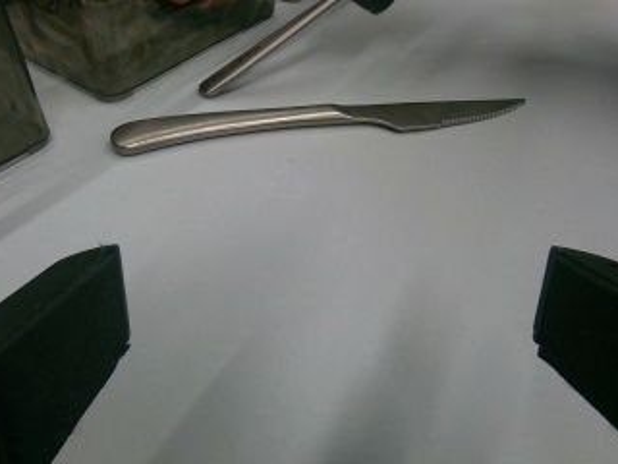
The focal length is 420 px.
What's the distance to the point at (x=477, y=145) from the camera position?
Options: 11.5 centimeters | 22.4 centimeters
22.4 centimeters
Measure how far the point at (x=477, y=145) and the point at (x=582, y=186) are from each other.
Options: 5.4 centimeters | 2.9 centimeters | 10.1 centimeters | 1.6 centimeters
5.4 centimeters
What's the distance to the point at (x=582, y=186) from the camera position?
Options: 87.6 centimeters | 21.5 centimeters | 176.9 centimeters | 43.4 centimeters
21.5 centimeters
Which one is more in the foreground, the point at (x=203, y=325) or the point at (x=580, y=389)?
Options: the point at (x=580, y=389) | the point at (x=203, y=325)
the point at (x=580, y=389)
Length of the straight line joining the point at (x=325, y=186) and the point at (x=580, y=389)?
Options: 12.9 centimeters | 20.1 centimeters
12.9 centimeters
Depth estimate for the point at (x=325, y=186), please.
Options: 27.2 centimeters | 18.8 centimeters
18.8 centimeters
